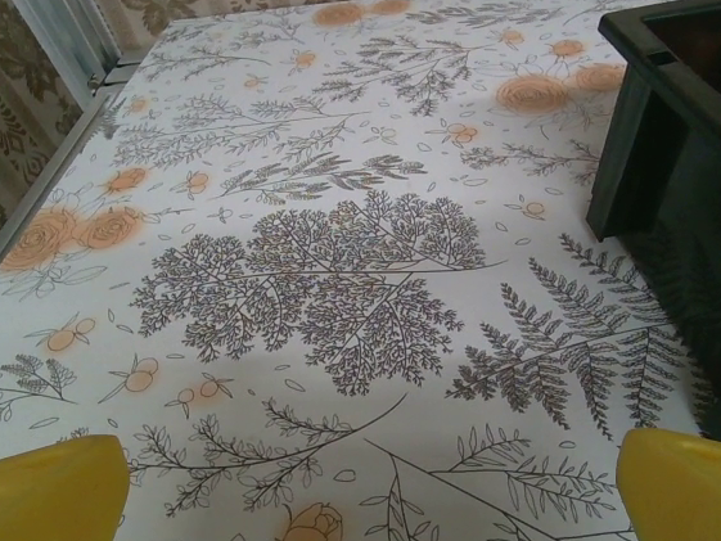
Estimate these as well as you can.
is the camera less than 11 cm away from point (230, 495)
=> no
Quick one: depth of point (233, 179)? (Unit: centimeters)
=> Estimated at 27.0 cm.
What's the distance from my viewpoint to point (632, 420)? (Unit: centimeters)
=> It's roughly 16.0 cm from the lens.
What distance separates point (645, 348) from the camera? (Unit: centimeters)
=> The camera is 17.5 cm from point (645, 348).
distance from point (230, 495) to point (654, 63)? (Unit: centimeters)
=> Somewhere around 19.0 cm.
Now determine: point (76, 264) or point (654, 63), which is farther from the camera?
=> Farther: point (76, 264)
